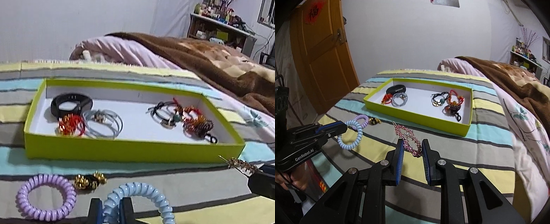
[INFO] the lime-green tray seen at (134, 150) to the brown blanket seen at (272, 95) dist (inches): 27.0
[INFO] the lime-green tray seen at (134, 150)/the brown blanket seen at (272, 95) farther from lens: brown blanket
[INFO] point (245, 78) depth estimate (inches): 29.6
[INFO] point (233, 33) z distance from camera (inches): 88.7
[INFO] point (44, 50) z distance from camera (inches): 50.7
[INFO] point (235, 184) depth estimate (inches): 9.7
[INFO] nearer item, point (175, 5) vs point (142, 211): point (142, 211)
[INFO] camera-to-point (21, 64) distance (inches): 17.2
